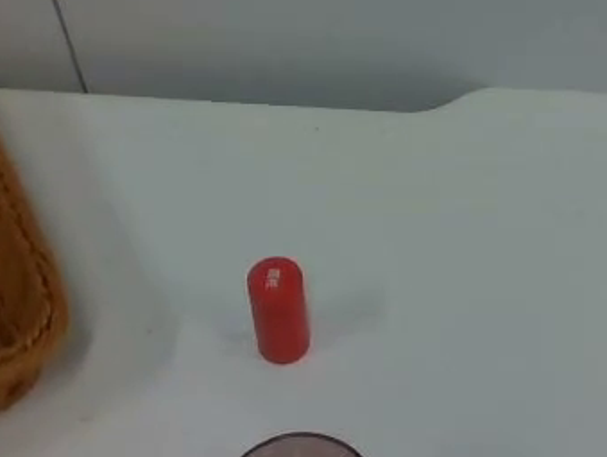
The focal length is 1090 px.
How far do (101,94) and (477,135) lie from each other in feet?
0.924

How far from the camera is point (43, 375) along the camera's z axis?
0.620 metres

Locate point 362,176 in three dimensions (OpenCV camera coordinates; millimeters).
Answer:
(38, -34, 704)

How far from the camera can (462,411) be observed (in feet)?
1.908

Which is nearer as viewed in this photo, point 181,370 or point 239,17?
point 181,370

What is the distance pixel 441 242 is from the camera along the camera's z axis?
2.171ft

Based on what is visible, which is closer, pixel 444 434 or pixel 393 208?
pixel 444 434

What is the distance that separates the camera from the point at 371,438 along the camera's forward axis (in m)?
0.576

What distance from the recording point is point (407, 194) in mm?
691

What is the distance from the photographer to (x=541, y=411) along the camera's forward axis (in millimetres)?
577

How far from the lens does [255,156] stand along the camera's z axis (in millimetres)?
724

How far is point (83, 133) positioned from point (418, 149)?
0.226m

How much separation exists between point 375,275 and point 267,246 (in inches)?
2.78

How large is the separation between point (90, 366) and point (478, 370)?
218 mm

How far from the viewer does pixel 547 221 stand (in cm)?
66.7

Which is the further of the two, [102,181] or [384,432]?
[102,181]

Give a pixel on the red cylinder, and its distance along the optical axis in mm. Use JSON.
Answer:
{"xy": [278, 310], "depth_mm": 572}

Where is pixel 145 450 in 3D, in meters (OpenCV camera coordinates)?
(-0.083, 0.118, 0.583)
